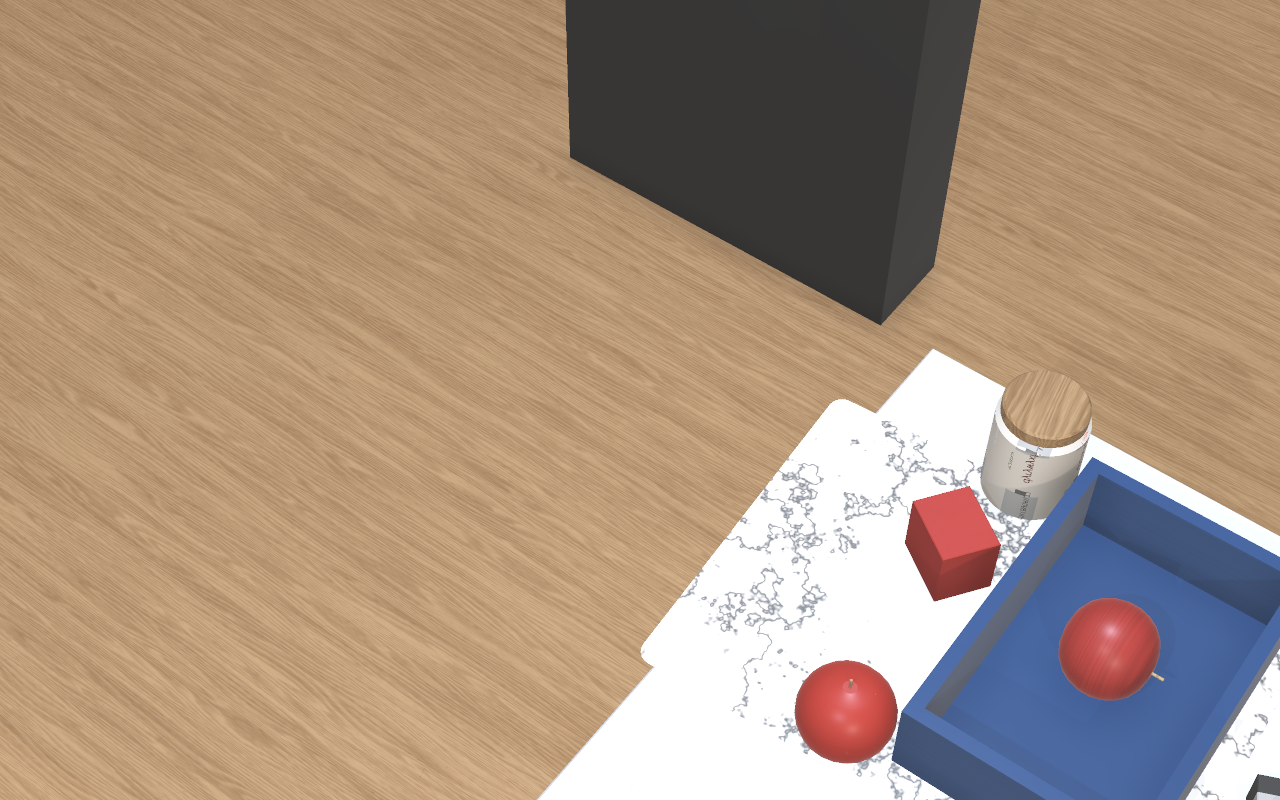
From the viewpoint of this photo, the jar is 5.3 feet away.
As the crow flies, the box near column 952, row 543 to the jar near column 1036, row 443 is 0.4 feet.
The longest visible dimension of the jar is 0.4 feet.
